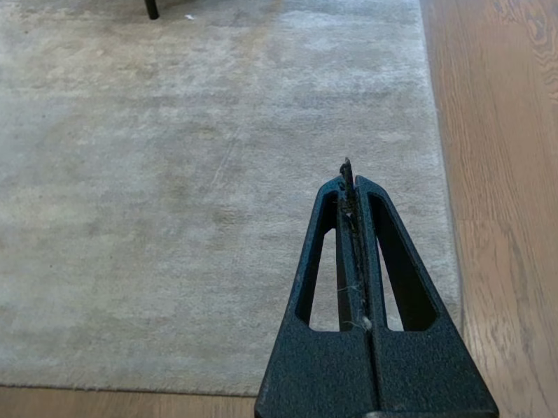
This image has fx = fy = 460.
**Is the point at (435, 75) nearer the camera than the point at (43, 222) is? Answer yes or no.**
No

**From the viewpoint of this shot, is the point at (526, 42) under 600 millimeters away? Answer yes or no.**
No

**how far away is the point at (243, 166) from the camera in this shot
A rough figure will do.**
969 millimeters

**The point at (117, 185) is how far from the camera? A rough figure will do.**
973 millimeters

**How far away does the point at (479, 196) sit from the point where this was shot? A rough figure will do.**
874 millimeters

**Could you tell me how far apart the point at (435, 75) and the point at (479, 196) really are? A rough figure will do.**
364 millimeters

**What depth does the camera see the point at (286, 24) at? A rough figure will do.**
1241 millimeters

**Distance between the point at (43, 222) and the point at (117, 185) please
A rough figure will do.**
159 millimeters

